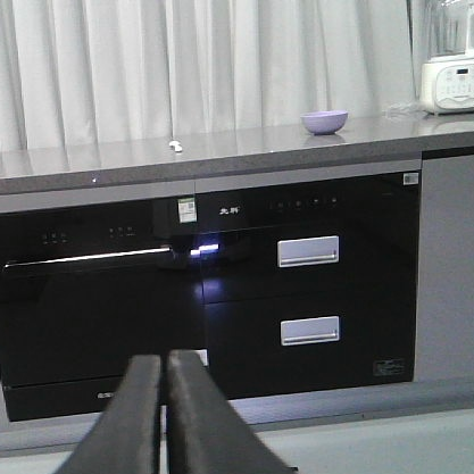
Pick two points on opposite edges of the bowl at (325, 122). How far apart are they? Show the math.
Physical span: about 11.0 cm
Opposite edges: (304, 124), (345, 121)
Span in pixels = sqrt((345 - 304)^2 + (124 - 121)^2) = 41 px
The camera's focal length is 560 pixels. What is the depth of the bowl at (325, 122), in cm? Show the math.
Distance from the camera = focal length * physical span / span in pixels = 560 * 11.0 / 41 = 150.2 cm
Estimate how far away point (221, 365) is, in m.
1.597
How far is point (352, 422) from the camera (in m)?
1.652
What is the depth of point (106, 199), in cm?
143.3
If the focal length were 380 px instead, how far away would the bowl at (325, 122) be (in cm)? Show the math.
Distance from the camera = focal length * physical span / span in pixels = 380 * 11.0 / 41 = 102.0 cm
